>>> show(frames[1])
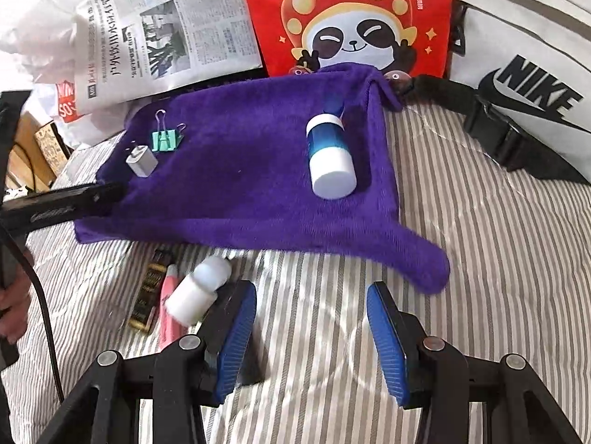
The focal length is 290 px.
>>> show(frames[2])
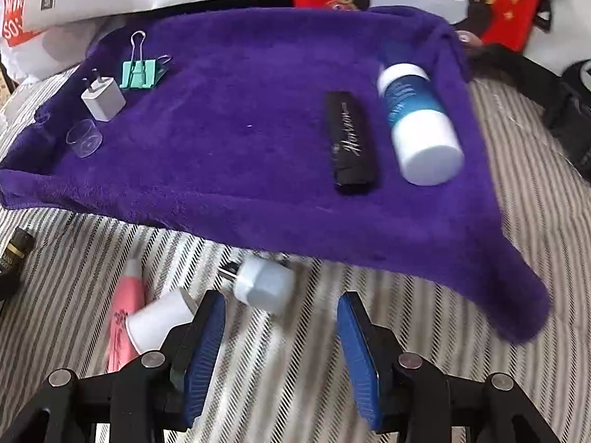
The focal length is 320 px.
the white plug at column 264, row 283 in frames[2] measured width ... 2 centimetres
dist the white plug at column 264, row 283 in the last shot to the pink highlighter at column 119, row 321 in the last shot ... 8 centimetres
